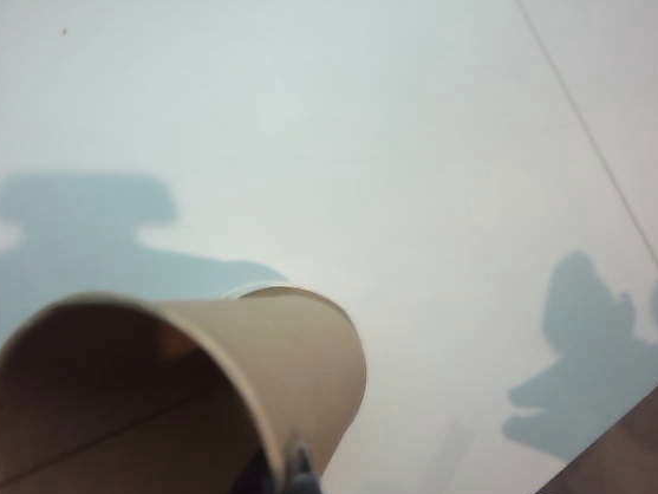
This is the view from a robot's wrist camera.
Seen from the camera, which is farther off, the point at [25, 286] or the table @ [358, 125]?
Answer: The table @ [358, 125]
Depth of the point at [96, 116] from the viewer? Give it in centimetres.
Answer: 31.0 cm
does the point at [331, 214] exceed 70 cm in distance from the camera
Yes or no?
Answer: No
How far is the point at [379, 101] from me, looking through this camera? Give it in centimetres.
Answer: 36.7 cm
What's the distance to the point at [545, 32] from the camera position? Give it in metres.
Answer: 0.417 m
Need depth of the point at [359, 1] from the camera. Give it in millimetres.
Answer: 371 mm
